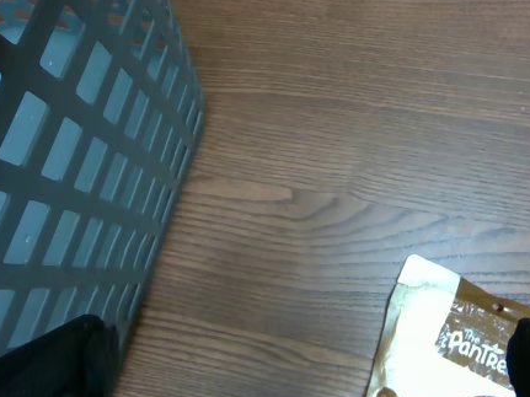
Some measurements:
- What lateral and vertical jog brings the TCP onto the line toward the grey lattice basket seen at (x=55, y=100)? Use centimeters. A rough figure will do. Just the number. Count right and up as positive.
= (-10, 4)
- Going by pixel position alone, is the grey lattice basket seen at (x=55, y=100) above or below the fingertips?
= above
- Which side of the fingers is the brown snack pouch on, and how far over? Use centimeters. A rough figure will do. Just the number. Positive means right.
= 11
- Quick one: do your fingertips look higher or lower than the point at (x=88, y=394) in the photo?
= higher
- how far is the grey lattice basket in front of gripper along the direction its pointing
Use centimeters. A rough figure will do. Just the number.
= 9
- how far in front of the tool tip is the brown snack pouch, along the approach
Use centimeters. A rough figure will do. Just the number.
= 14
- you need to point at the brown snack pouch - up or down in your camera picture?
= down
